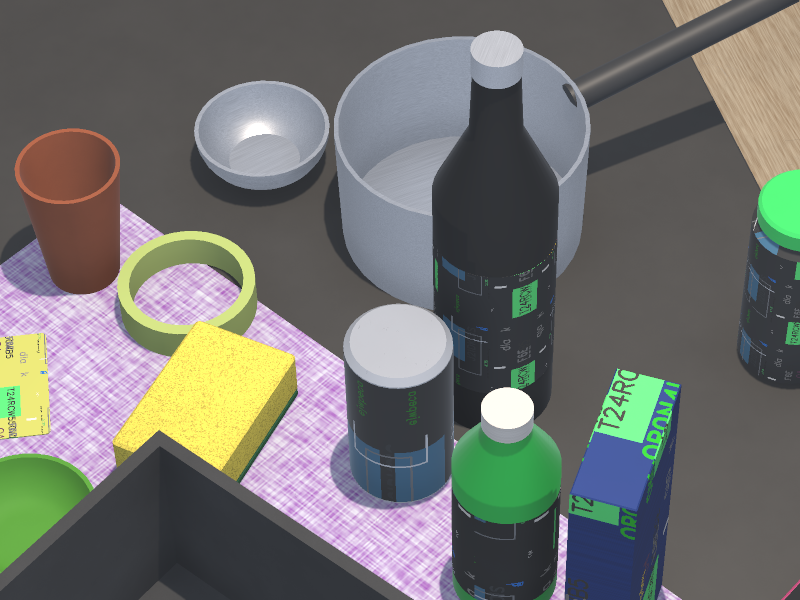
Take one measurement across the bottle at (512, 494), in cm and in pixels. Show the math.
Real size: about 6.3 cm
Endpoints: (451, 494), (560, 494)
Size in pixels = 560 - 451 = 109 px
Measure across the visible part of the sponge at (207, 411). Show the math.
Real size: about 8.1 cm
Endpoints: (156, 378), (262, 448)
Size in pixels = sqrt((262 - 156)^2 + (448 - 378)^2) = 127 px
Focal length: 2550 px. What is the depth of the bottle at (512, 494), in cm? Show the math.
Distance = focal length * real size / size in pixels = 2550 * 6.3 / 109 = 147.4 cm
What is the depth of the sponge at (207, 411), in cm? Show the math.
Distance = focal length * real size / size in pixels = 2550 * 8.1 / 127 = 162.6 cm
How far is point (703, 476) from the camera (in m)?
1.612
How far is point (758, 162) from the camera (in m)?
2.767
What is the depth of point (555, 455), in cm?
147.1
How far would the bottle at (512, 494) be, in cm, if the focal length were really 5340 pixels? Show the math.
Distance = focal length * real size / size in pixels = 5340 * 6.3 / 109 = 308.6 cm
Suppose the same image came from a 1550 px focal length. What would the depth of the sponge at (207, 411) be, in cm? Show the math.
Distance = focal length * real size / size in pixels = 1550 * 8.1 / 127 = 98.9 cm
